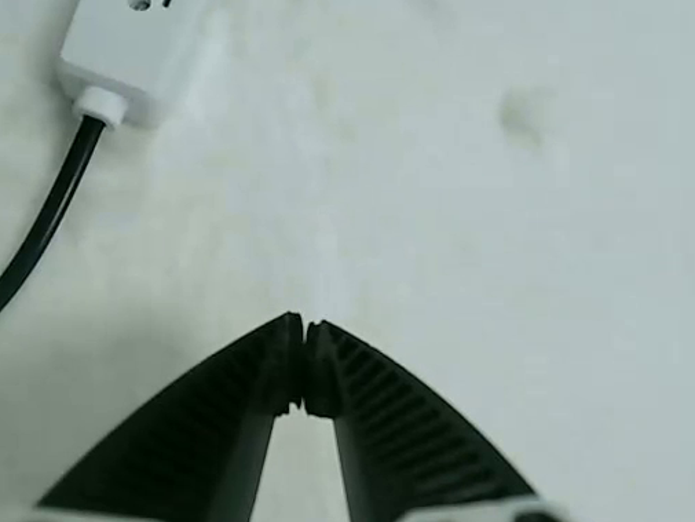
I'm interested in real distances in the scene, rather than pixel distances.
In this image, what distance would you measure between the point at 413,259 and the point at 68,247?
0.305 feet

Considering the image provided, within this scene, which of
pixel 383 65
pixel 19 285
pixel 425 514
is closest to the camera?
pixel 425 514

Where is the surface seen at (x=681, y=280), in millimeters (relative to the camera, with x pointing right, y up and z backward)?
(108, -6, -208)

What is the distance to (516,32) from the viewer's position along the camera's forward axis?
21.5cm

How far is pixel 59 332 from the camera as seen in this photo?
0.147 metres

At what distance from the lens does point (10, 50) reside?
0.161m

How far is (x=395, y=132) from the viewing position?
0.190 m

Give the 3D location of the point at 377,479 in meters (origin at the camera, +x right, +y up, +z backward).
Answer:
(0.004, -0.030, -0.088)

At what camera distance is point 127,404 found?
14.8 cm

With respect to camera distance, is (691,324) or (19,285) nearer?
(19,285)

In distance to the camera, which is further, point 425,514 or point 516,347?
point 516,347

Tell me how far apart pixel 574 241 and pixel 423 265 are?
0.053 meters

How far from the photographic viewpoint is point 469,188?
0.633ft

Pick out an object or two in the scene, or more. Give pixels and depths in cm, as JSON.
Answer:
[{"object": "white outlet socket", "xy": [142, 21], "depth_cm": 15.3}]

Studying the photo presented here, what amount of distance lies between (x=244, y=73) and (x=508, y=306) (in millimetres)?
103

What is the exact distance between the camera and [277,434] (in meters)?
0.157

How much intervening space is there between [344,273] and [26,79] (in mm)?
99

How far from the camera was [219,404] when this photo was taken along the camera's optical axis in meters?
0.104
